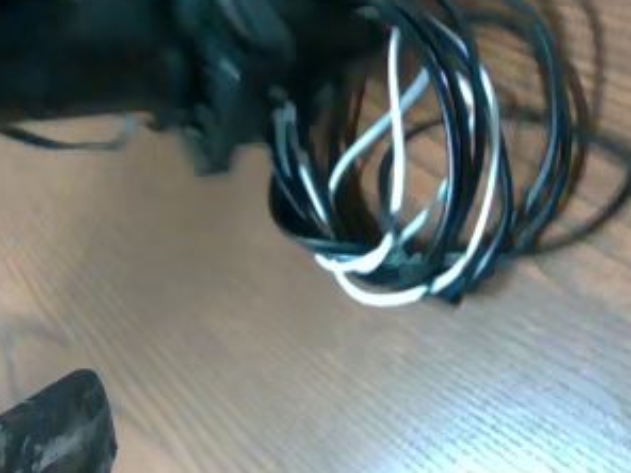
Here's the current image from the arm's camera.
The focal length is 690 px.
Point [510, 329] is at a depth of 28.1 centimeters.
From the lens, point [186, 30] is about 25.3 centimeters away.
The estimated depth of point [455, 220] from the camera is 28.8 centimeters.
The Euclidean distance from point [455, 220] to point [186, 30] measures 13.0 centimeters.
